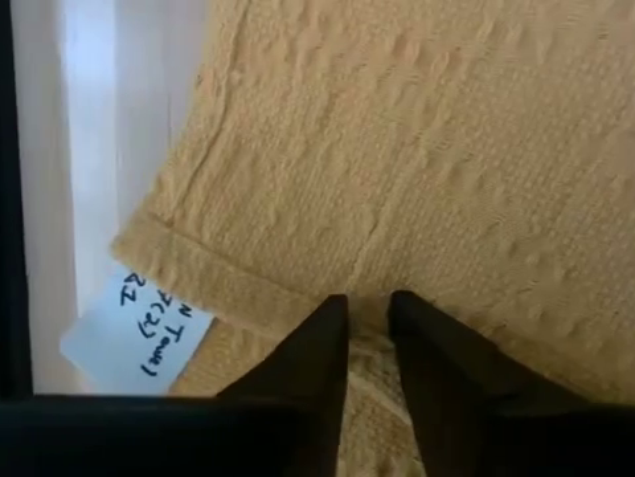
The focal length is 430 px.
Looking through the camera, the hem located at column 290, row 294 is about 11.2 centimetres away.
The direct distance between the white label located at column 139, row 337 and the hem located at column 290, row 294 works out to 6.1 centimetres.
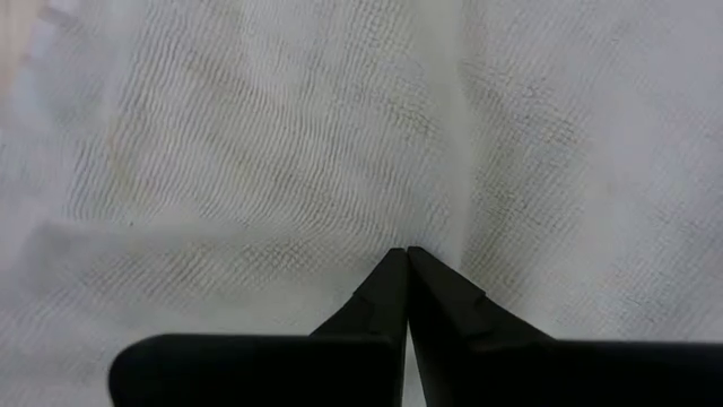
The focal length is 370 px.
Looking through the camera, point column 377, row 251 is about 11.1 centimetres away.
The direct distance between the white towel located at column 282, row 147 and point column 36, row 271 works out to 8.2 centimetres.
